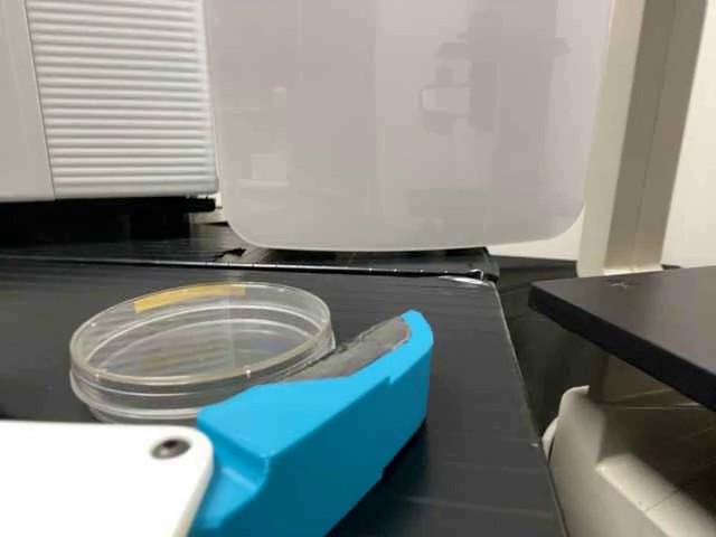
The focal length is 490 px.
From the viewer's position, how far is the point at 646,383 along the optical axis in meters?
0.25

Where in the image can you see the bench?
(470,336)

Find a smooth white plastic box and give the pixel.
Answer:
(402, 134)
